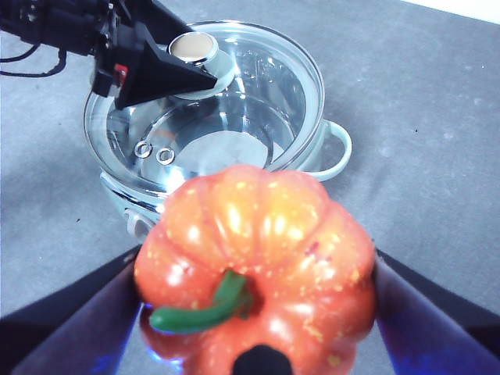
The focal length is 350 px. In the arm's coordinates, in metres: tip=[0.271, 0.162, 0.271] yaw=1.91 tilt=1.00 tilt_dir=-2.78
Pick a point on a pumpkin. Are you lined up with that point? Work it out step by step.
Pumpkin: at (258, 265)
Spot straight below the gripper: (255, 254)
Gap right in the picture ≈ 0.002 m
Gap up in the picture ≈ -0.020 m
Picture right, in the arm's axes = (cos(yaw), sin(yaw)) = (cos(1.91), sin(1.91)) = (-0.333, 0.943)
Picture up, in the arm's axes = (-sin(yaw), cos(yaw)) = (-0.943, -0.333)
Move = gap right * picture right + gap up * picture up = 0.002 * (-0.333, 0.943) + (-0.020) * (-0.943, -0.333) = (0.018, 0.009) m
Goal = tip + move = (0.271, 0.162) + (0.018, 0.009) = (0.289, 0.171) m
Length of the move = sqrt(0.018^2 + 0.009^2) = 0.02012 m
Lined up (within 0.02 m)? 0.02012 >= 0.02, so no
